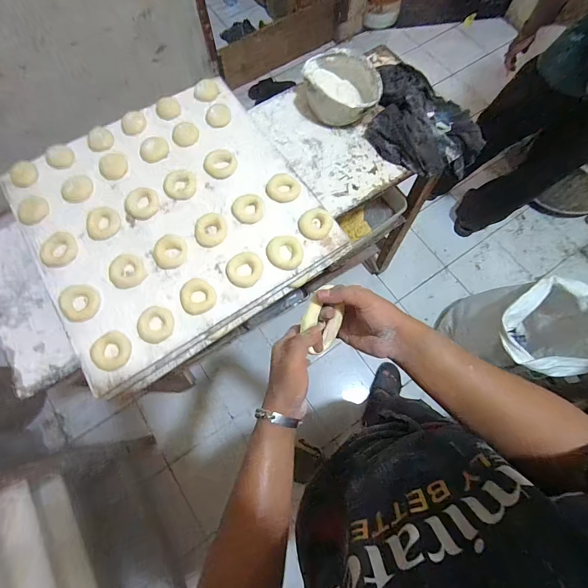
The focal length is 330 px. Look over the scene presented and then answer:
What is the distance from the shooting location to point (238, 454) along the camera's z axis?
1.429 metres

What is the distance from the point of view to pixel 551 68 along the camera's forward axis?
1.080 metres

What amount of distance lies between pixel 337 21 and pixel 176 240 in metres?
2.323

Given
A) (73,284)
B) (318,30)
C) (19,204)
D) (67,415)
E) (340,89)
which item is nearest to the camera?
(73,284)

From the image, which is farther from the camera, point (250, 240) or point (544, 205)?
point (544, 205)

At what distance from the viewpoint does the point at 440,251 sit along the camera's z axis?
1657 millimetres

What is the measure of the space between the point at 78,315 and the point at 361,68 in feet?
2.813

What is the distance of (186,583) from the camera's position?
3.867 ft

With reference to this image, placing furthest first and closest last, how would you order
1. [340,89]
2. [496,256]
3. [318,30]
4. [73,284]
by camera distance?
[318,30] > [496,256] > [340,89] > [73,284]

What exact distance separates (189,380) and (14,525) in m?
0.768

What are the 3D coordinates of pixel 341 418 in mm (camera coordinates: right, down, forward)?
(192, 504, 1321)

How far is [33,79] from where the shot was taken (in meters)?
1.444

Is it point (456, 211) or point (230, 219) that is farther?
point (456, 211)

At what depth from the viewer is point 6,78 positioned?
1.393 metres

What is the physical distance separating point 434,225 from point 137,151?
4.645ft

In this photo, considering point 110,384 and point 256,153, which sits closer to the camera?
point 110,384

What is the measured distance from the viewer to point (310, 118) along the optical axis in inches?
34.45

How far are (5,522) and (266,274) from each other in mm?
666

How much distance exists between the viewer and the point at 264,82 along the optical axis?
2131 mm

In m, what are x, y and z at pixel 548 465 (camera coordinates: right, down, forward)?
(0.251, 0.169, 0.322)

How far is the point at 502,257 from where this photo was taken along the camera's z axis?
166.7 centimetres

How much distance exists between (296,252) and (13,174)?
2.283ft

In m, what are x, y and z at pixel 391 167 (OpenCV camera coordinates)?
(0.243, -0.313, 0.812)
